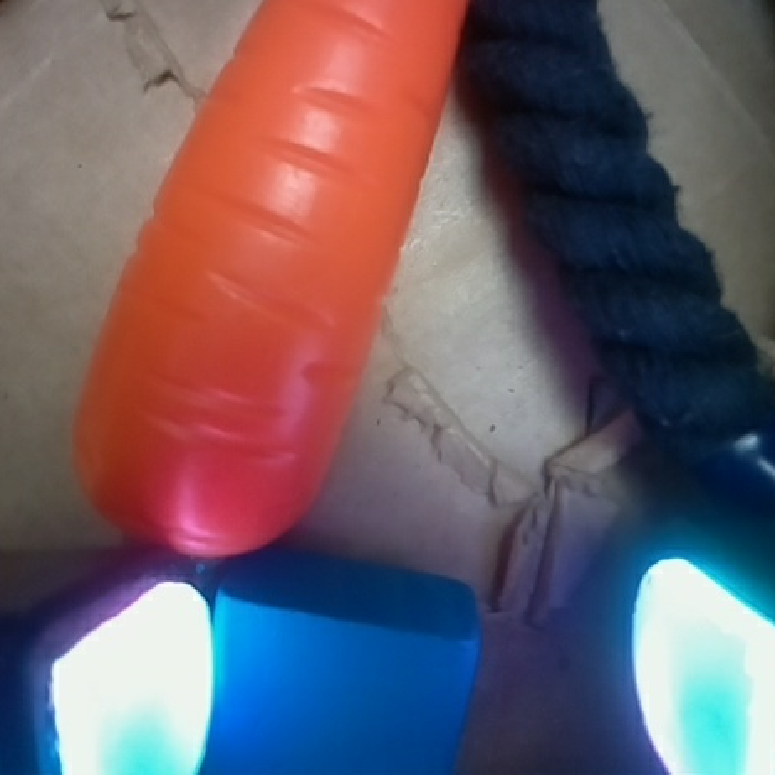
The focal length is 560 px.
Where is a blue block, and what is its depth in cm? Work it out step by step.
Location: (344, 658)
Endpoints: (216, 659), (473, 676)
Span in the image = √((473 − 216)² + (676 − 659)²) = 258 px
Physical span ≈ 3.5 cm
Depth = focal length × physical span ÷ span in the image = 560 × 3.5 ÷ 258 = 7.6 cm
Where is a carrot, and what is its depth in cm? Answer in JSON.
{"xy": [244, 321], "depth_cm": 6.5}
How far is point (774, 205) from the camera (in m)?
0.10
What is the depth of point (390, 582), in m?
0.09
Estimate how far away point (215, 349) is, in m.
0.07
